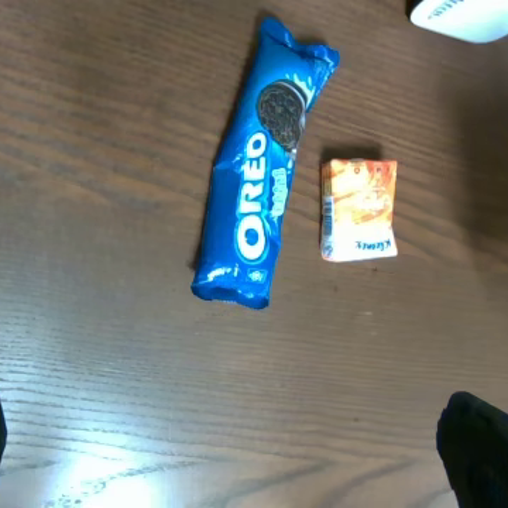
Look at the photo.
How far is the blue Oreo pack from where the picture was taken?
a: 79.8 centimeters
b: 49.6 centimeters
c: 30.8 centimeters
c: 30.8 centimeters
How far is the orange packet from where the picture was taken?
a: 10.7 centimeters
b: 18.8 centimeters
c: 33.0 centimeters
d: 58.1 centimeters
c: 33.0 centimeters
Before the grasp: does the orange packet fit within a 3 centimeters grip aperture?
a: Yes
b: No
b: No
